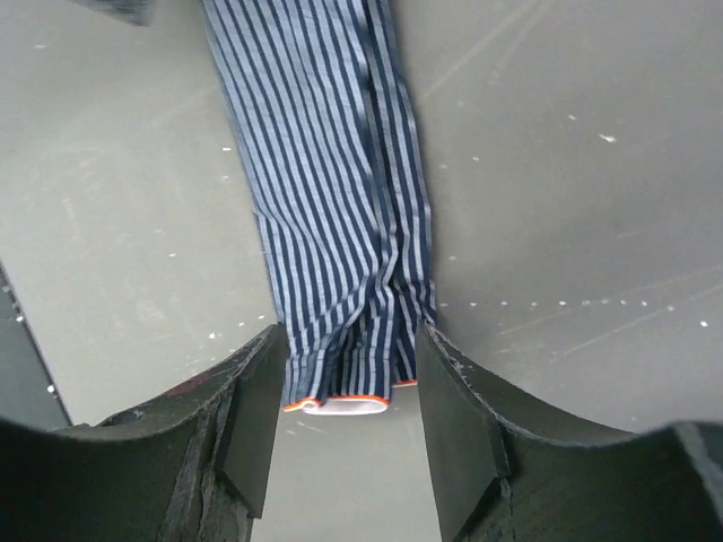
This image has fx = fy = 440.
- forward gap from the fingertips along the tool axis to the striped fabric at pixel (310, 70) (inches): 5.2
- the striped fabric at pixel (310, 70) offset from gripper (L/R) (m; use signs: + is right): -0.021
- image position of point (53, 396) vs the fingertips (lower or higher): lower
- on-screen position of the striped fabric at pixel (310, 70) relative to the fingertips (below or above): above
